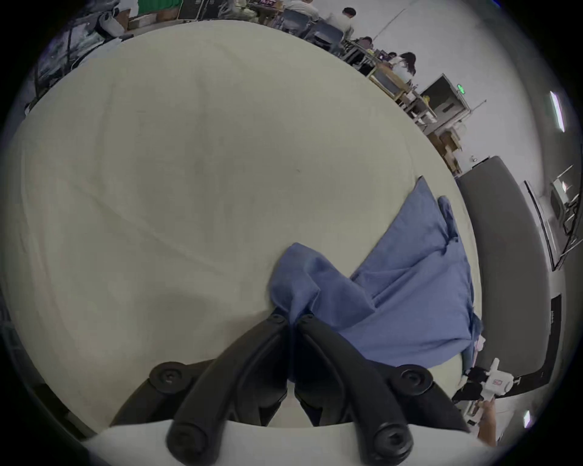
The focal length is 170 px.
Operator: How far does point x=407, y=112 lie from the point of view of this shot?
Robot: 240.9 centimeters.
